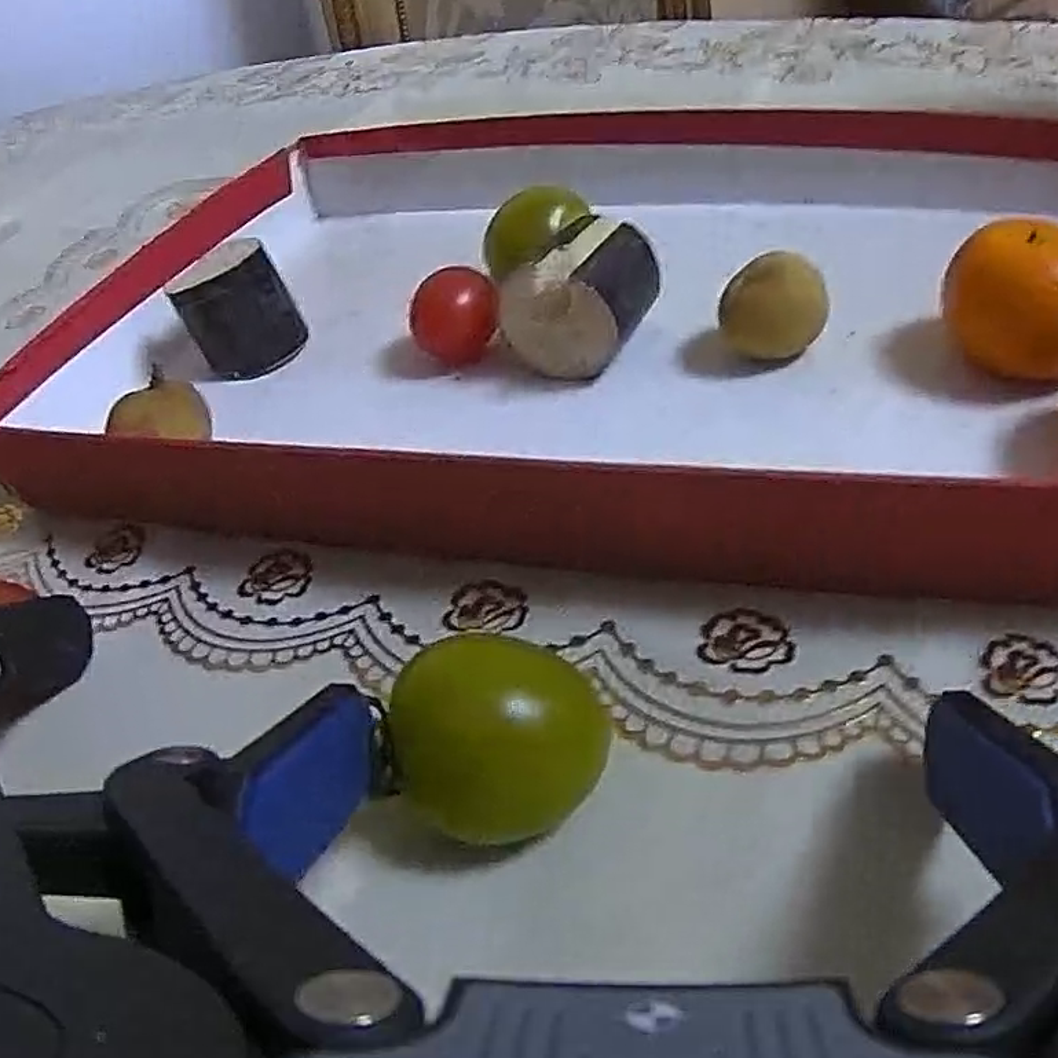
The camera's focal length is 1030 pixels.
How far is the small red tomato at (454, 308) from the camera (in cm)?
29.3
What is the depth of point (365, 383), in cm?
28.5
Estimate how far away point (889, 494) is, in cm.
17.5
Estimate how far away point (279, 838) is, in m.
0.100
